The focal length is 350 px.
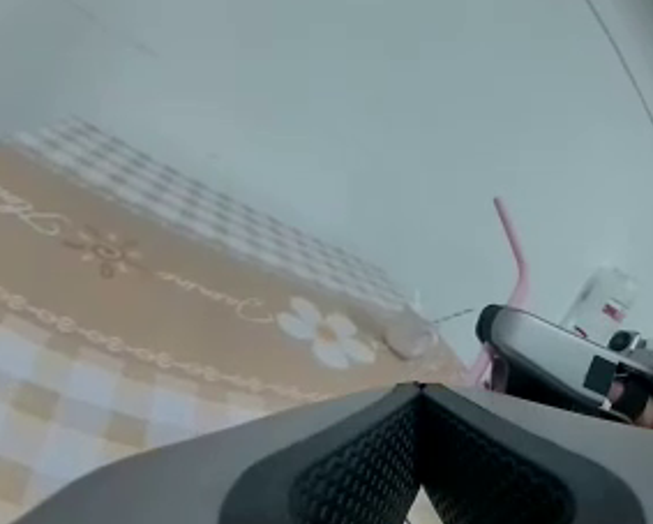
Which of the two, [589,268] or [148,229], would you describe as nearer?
[148,229]

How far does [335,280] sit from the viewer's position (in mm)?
840

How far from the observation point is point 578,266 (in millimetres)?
1547

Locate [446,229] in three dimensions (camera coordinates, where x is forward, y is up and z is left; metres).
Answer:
(1.231, 0.115, -0.440)

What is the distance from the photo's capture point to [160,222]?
0.61 meters

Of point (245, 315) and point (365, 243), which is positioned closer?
point (245, 315)

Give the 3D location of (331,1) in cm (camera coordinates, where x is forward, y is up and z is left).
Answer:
(81.3, 71.0, 2.2)

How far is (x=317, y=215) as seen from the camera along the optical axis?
3.572 feet

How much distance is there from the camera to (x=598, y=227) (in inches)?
57.67

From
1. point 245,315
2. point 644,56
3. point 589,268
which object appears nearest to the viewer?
point 245,315

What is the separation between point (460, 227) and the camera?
1.24m

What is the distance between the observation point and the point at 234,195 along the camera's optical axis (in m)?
0.98

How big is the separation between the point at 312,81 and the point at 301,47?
101mm

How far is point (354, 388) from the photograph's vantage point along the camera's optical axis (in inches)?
19.45

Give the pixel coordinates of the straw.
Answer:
[522, 282]

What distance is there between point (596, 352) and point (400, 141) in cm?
99.9

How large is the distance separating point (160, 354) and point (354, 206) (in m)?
0.83

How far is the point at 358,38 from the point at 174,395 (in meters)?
0.96
